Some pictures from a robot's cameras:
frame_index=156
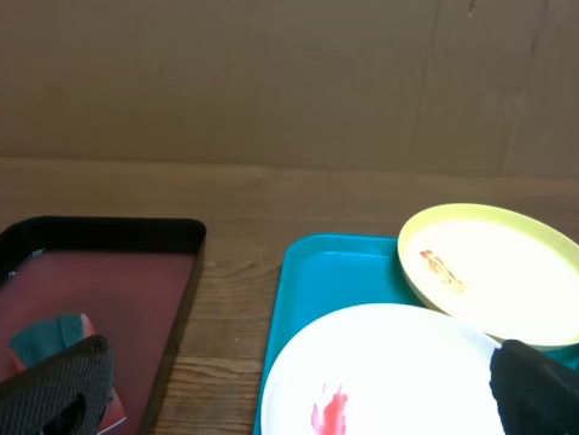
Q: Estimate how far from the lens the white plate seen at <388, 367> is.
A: 0.283 meters
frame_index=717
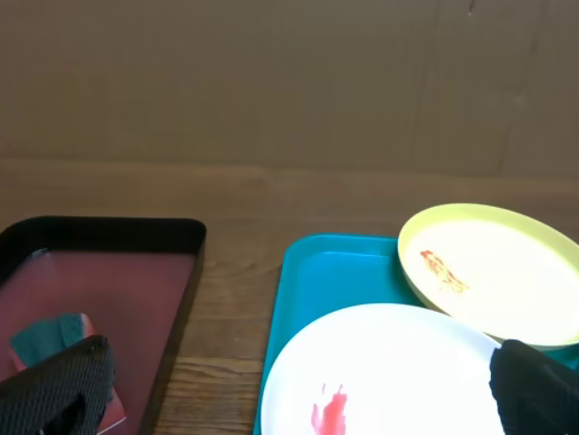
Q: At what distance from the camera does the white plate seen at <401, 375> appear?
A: 0.278 meters
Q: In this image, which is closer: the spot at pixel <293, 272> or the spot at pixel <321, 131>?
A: The spot at pixel <293, 272>
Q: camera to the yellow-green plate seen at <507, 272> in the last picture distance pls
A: 0.377 meters
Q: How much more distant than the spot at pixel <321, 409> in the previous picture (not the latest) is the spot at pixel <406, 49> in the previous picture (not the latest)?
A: 0.281 meters
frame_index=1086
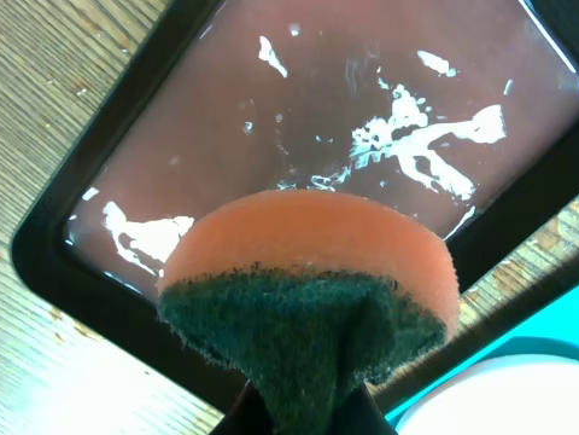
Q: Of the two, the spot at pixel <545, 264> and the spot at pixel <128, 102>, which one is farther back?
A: The spot at pixel <545, 264>
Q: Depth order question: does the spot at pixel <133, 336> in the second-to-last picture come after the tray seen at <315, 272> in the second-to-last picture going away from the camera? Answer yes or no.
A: No
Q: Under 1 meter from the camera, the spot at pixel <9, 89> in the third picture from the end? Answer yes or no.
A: Yes
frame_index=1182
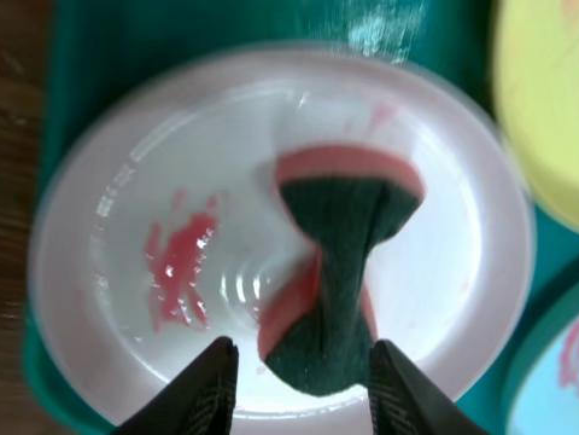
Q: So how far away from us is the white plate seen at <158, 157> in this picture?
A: 0.137 meters
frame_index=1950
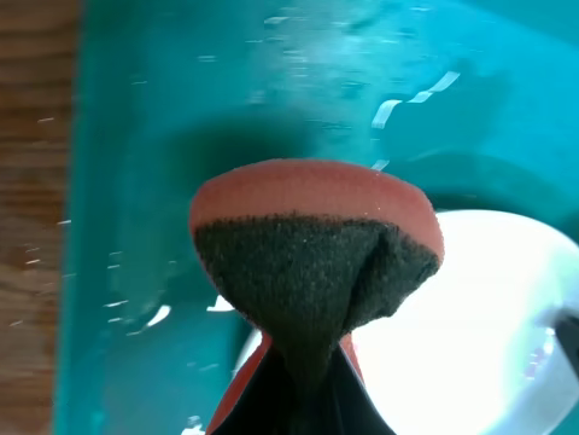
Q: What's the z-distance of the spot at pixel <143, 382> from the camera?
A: 0.193 meters
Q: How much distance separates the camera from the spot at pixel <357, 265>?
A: 0.072 meters
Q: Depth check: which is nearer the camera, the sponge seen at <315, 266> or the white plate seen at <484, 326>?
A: The sponge
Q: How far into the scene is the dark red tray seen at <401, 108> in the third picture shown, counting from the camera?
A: 0.200 meters
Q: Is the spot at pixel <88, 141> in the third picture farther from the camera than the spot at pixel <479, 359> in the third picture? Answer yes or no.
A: No
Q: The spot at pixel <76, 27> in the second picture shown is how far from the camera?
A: 0.547 meters
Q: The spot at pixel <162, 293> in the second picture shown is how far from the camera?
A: 0.355 meters
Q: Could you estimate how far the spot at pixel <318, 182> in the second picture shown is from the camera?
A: 0.570 meters
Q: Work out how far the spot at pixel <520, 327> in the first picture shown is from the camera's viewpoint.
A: 0.318 meters
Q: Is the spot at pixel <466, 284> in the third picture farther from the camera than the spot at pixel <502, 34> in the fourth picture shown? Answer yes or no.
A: Yes
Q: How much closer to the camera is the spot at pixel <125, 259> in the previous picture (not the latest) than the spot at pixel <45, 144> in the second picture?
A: 0.481 meters
